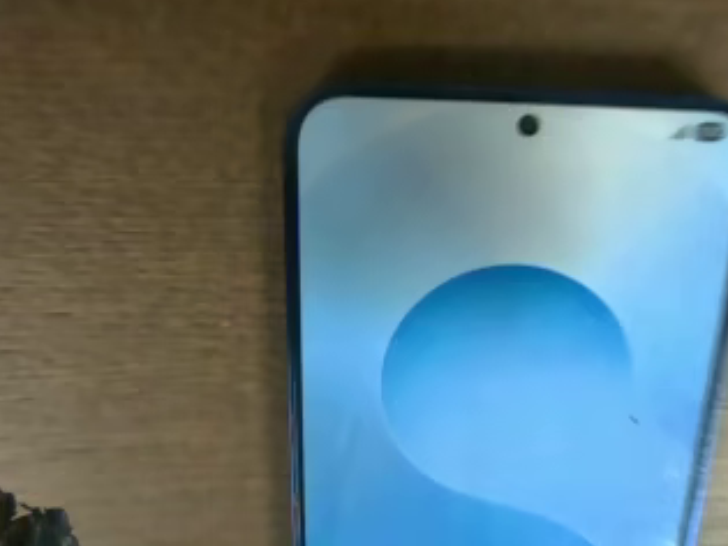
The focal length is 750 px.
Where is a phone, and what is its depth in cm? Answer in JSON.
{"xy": [518, 220], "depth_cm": 12.3}
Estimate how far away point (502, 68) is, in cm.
12.3
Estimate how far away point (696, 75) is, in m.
0.125
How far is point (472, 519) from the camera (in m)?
0.140
